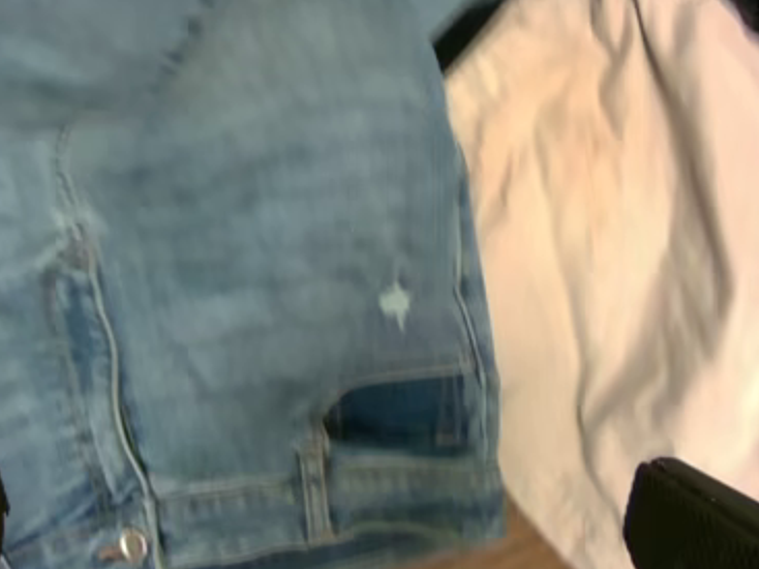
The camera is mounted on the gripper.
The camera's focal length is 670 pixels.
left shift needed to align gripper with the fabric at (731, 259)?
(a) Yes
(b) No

b

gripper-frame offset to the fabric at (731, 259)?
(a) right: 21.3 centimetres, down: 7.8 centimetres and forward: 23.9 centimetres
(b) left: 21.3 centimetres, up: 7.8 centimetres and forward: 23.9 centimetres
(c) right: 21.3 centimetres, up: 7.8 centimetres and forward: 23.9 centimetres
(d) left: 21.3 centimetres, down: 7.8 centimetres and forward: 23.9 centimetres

a

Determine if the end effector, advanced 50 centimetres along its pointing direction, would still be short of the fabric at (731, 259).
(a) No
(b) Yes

a

